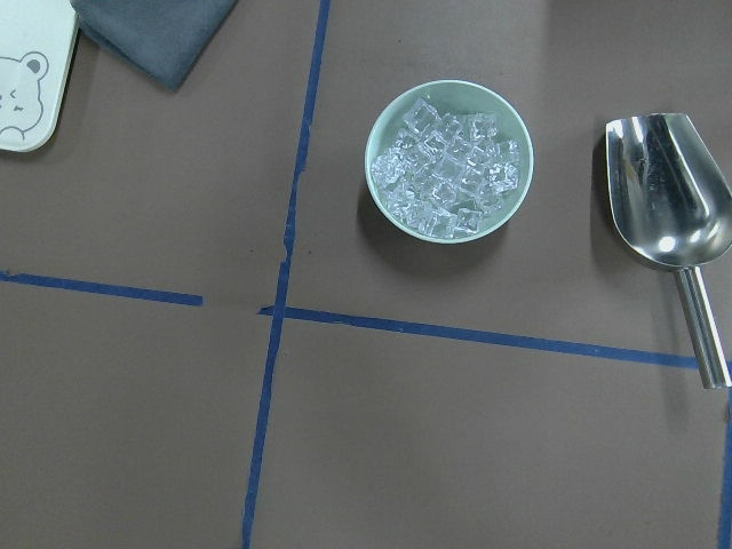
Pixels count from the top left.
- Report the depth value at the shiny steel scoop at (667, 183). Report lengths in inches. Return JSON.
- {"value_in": 17.3}
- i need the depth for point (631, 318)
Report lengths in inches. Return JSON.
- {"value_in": 18.0}
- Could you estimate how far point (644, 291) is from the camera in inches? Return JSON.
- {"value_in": 18.1}
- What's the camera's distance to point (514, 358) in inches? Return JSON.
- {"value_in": 18.2}
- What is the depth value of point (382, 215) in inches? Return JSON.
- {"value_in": 19.0}
